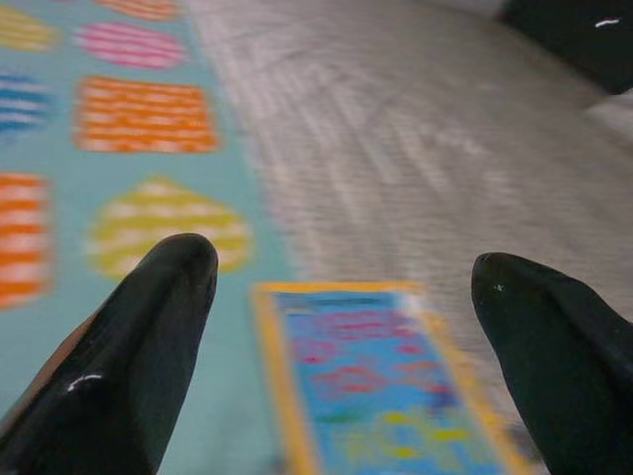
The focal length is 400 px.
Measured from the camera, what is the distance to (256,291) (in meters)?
0.31

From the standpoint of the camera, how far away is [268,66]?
0.62 m

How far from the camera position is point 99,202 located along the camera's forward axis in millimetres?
327

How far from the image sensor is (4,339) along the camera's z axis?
0.23m

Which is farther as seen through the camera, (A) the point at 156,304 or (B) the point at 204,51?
(B) the point at 204,51

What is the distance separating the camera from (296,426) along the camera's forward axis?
245mm

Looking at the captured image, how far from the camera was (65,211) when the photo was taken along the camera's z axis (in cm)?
31.1

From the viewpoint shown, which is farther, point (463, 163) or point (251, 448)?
point (463, 163)

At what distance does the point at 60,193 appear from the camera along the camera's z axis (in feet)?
1.05

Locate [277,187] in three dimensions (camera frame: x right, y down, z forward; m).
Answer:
(-0.047, -0.051, 0.423)

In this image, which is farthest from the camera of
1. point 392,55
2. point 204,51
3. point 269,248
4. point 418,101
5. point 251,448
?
point 392,55

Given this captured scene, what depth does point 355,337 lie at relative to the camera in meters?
0.31

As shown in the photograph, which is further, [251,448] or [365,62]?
[365,62]

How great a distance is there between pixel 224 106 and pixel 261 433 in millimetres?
387

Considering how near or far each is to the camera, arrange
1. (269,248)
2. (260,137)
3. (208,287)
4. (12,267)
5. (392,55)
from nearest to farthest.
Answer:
(208,287), (12,267), (269,248), (260,137), (392,55)

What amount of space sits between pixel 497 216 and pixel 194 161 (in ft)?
1.27

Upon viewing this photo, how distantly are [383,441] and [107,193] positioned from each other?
0.940 ft

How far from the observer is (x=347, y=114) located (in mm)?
594

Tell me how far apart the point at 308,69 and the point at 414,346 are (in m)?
0.51

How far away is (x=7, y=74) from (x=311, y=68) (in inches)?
16.42

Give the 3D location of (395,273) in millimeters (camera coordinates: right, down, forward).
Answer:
(70, 36, 393)

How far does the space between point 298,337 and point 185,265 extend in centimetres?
22.1

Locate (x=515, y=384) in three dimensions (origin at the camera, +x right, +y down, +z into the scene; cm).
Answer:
(4.0, 3.1, 8.4)
